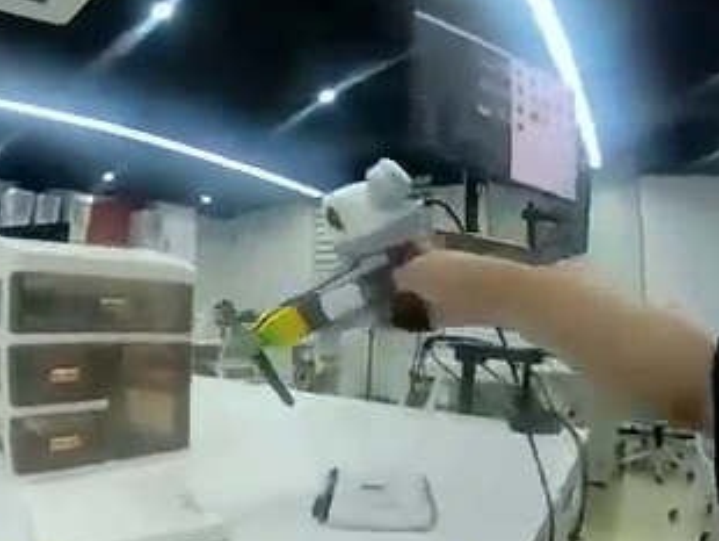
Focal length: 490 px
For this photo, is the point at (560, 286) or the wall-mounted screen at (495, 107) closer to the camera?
the point at (560, 286)
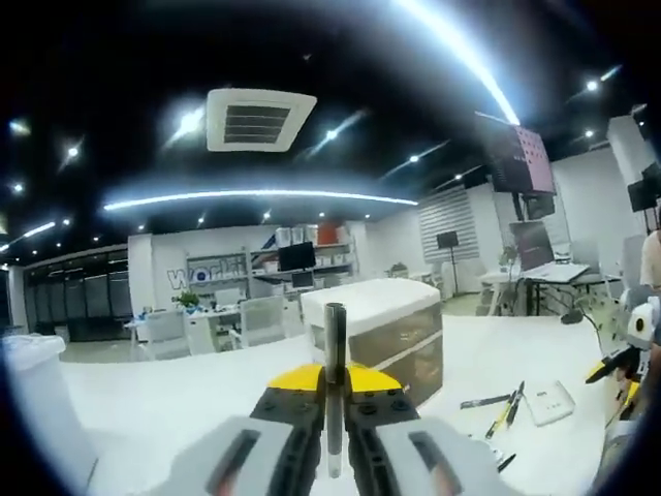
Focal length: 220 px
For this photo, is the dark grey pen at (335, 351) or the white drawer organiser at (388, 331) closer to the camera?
the dark grey pen
